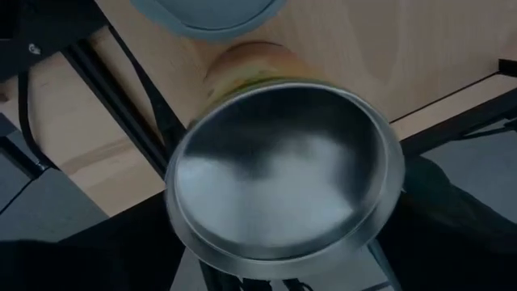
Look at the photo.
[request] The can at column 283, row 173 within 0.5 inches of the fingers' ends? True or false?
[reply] False
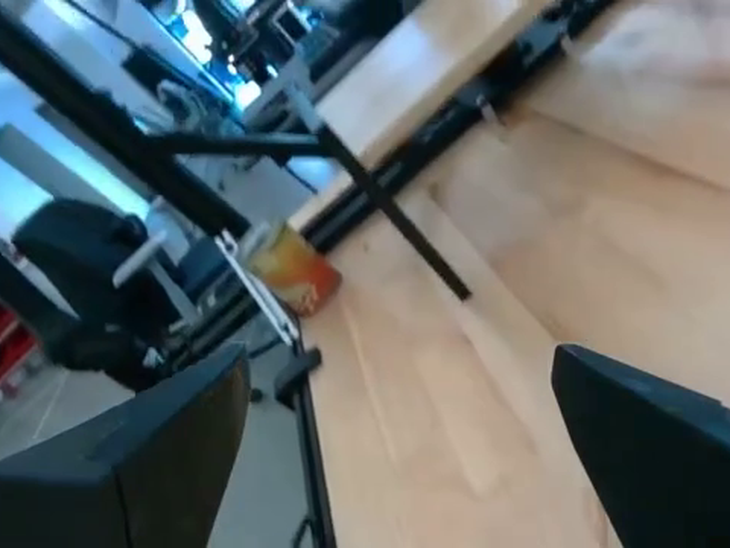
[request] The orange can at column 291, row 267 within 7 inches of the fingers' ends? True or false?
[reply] False
